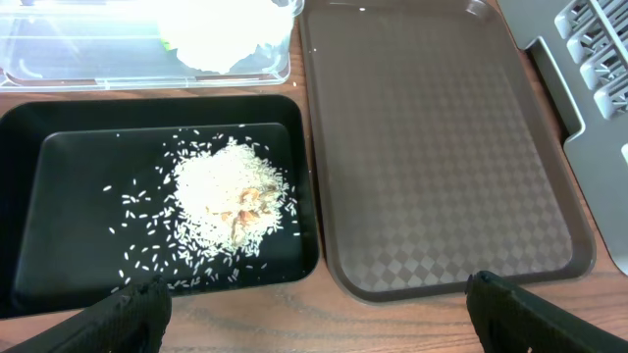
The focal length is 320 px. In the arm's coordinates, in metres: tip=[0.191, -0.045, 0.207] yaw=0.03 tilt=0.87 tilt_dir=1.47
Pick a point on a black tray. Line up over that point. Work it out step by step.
Black tray: at (81, 146)
Going straight down, the gripper lands at: (278, 303)
Gap right in the image ≈ -0.207 m
Gap up in the image ≈ 0.144 m
Image right, in the arm's axes = (cos(yaw), sin(yaw)) = (cos(0.03), sin(0.03)) = (1.000, 0.030)
Image up, in the arm's axes = (-sin(yaw), cos(yaw)) = (-0.030, 1.000)
Move = gap right × image right + gap up × image up = -0.207 × (1.000, 0.030) + 0.144 × (-0.030, 1.000) = (-0.211, 0.138) m
Target = tip + move = (0.191, -0.045) + (-0.211, 0.138) = (-0.020, 0.093) m
Length of the move = √((-0.211)² + 0.138²) = 0.252 m
Lined up to begin with (within 0.02 m)? 0.252 ≥ 0.02, so no
